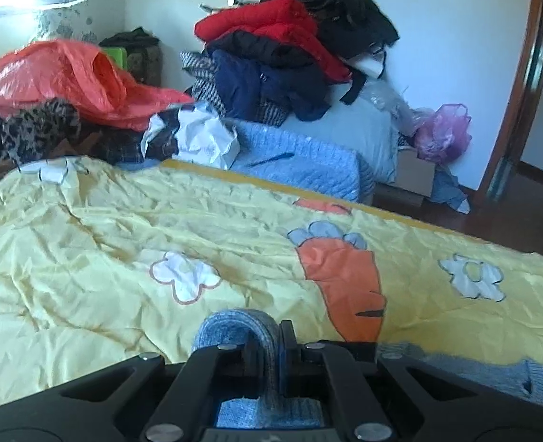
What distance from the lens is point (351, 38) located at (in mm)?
1503

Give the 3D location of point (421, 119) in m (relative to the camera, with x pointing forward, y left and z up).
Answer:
(1.747, -0.808, 0.557)

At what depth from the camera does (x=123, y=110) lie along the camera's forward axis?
2.165ft

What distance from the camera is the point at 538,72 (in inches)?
108.13

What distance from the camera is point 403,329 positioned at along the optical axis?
30.9 centimetres

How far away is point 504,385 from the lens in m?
0.258

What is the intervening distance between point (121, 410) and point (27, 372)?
23.1 centimetres

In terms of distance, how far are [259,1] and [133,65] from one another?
989 millimetres

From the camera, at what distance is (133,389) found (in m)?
0.068

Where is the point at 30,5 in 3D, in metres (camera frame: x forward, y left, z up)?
(1.405, 1.374, 1.270)

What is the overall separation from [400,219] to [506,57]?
6.117 ft

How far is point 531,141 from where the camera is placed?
3.053 meters

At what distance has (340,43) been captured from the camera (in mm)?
1477

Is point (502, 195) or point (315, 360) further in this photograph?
point (502, 195)

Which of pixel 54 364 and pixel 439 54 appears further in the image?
pixel 439 54

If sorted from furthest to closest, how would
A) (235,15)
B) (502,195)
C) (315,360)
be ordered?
(502,195) → (235,15) → (315,360)

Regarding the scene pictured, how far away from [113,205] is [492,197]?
269.2 centimetres

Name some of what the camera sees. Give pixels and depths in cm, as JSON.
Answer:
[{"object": "yellow bedsheet", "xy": [84, 236], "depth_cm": 34.0}, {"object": "orange plastic bag", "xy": [61, 79], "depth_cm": 60.3}]
